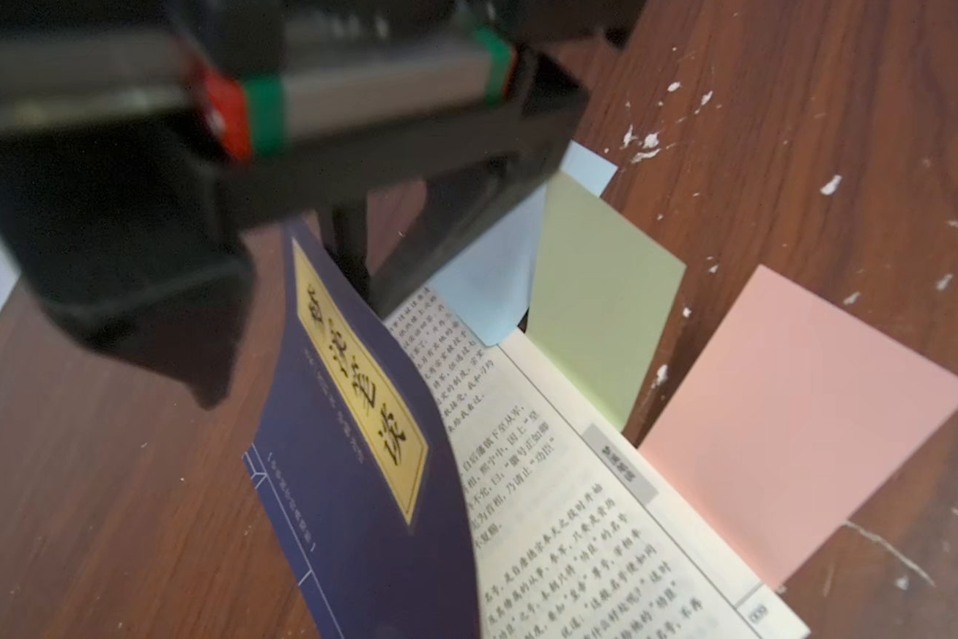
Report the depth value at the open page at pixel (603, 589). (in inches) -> About 6.1 inches.
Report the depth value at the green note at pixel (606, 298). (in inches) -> About 7.1 inches.
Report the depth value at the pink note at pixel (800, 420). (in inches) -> About 5.7 inches.
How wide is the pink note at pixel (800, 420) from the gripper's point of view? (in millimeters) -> Close to 72 millimeters.
